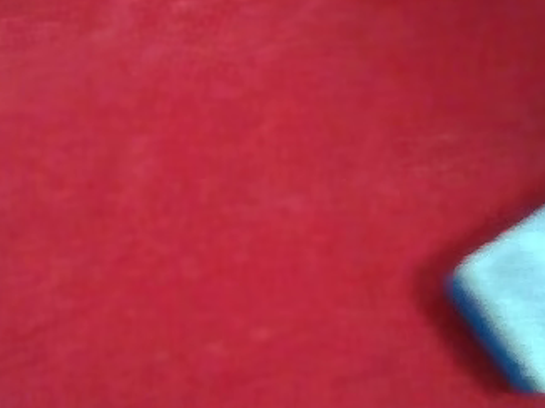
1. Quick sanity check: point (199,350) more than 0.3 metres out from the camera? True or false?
true
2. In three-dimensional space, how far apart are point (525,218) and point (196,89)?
The direct distance between point (525,218) and point (196,89) works out to 0.142 metres.
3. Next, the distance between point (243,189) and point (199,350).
The real-world distance between point (243,189) and point (199,350) is approximately 0.064 metres.
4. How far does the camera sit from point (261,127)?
Looking through the camera, point (261,127) is about 0.400 metres away.
